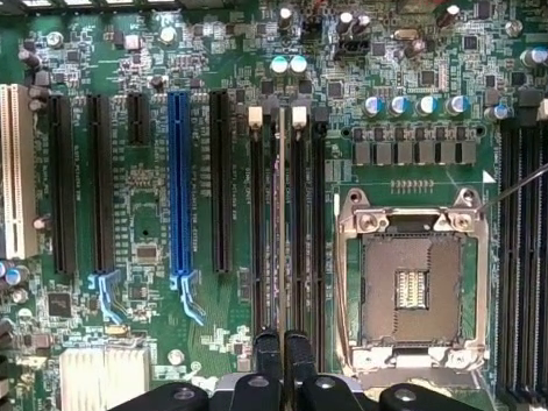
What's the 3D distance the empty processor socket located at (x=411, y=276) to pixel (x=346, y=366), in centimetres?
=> 5.6 centimetres
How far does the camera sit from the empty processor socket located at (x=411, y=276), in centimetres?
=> 23.6 centimetres
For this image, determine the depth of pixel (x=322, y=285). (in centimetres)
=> 23.3 centimetres
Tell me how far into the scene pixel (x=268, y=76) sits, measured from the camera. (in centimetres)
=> 23.1 centimetres
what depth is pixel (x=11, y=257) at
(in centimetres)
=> 21.7 centimetres
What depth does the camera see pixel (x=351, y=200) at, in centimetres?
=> 23.4 centimetres
